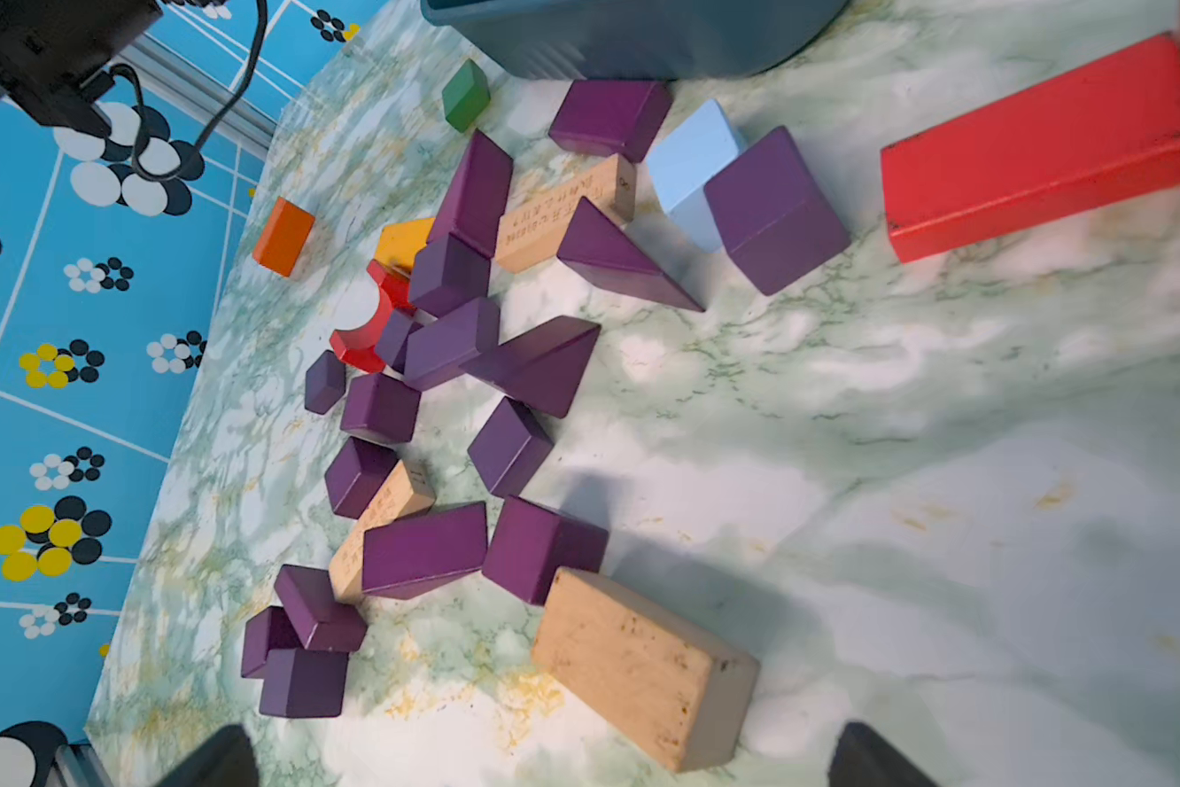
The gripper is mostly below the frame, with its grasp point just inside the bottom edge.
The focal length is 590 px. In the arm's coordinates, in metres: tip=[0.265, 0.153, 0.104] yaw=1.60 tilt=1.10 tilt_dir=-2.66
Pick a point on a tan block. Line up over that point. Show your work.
Tan block: pixel (649, 668)
Spot straight below the gripper: (768, 753)
Error right in the picture ≈ -0.016 m
Error up in the picture ≈ 0.018 m
Picture right, in the arm's axes = (cos(yaw), sin(yaw)) = (cos(1.60), sin(1.60)) = (-0.029, 1.000)
Picture up, in the arm's axes = (-sin(yaw), cos(yaw)) = (-1.000, -0.029)
Move = error right × picture right + error up × picture up = -0.016 × (-0.029, 1.000) + 0.018 × (-1.000, -0.029) = (-0.018, -0.017) m
Goal = tip + move = (0.265, 0.153) + (-0.018, -0.017) = (0.247, 0.136) m
Length of the move = √((-0.018)² + (-0.017)²) = 0.025 m
Lined up before moving (within 0.02 m)? 0.025 ≥ 0.02, so no
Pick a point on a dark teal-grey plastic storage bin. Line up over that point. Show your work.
Dark teal-grey plastic storage bin: pixel (709, 7)
Spot straight below the gripper: (768, 753)
Error right in the picture ≈ 0.037 m, ignoring height (the point only appears left of the landing spot because of the viewpoint)
Error up in the picture ≈ 0.206 m
Picture right, in the arm's axes = (cos(yaw), sin(yaw)) = (cos(1.60), sin(1.60)) = (-0.029, 1.000)
Picture up, in the arm's axes = (-sin(yaw), cos(yaw)) = (-1.000, -0.029)
Move = error right × picture right + error up × picture up = 0.037 × (-0.029, 1.000) + 0.206 × (-1.000, -0.029) = (-0.207, 0.031) m
Goal = tip + move = (0.265, 0.153) + (-0.207, 0.031) = (0.058, 0.184) m
Length of the move = √((-0.207)² + 0.031²) = 0.209 m
Lined up before moving (within 0.02 m)? 0.209 ≥ 0.02, so no
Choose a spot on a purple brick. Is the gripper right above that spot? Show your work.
Purple brick: pixel (780, 225)
Spot straight below the gripper: (768, 753)
Error right in the picture ≈ 0.039 m
Error up in the picture ≈ 0.129 m
Picture right, in the arm's axes = (cos(yaw), sin(yaw)) = (cos(1.60), sin(1.60)) = (-0.029, 1.000)
Picture up, in the arm's axes = (-sin(yaw), cos(yaw)) = (-1.000, -0.029)
Move = error right × picture right + error up × picture up = 0.039 × (-0.029, 1.000) + 0.129 × (-1.000, -0.029) = (-0.130, 0.035) m
Goal = tip + move = (0.265, 0.153) + (-0.130, 0.035) = (0.135, 0.188) m
Length of the move = √((-0.130)² + 0.035²) = 0.135 m
Lined up (within 0.02 m)? 0.135 ≥ 0.02, so no
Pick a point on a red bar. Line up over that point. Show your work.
Red bar: pixel (1087, 140)
Spot straight below the gripper: (768, 753)
Error right in the picture ≈ 0.106 m
Error up in the picture ≈ 0.121 m
Picture right, in the arm's axes = (cos(yaw), sin(yaw)) = (cos(1.60), sin(1.60)) = (-0.029, 1.000)
Picture up, in the arm's axes = (-sin(yaw), cos(yaw)) = (-1.000, -0.029)
Move = error right × picture right + error up × picture up = 0.106 × (-0.029, 1.000) + 0.121 × (-1.000, -0.029) = (-0.124, 0.102) m
Goal = tip + move = (0.265, 0.153) + (-0.124, 0.102) = (0.141, 0.255) m
Length of the move = √((-0.124)² + 0.102²) = 0.161 m
Lined up before moving (within 0.02 m)? 0.161 ≥ 0.02, so no
